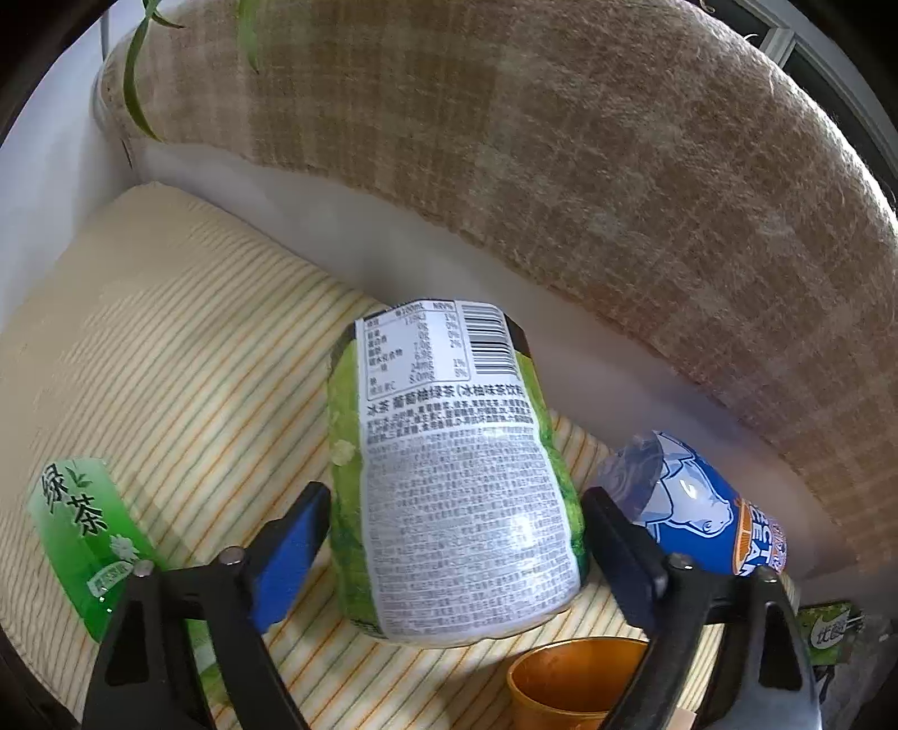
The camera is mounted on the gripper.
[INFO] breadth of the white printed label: 4.9 cm
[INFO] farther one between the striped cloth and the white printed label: The striped cloth
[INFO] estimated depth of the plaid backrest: 9.3 cm
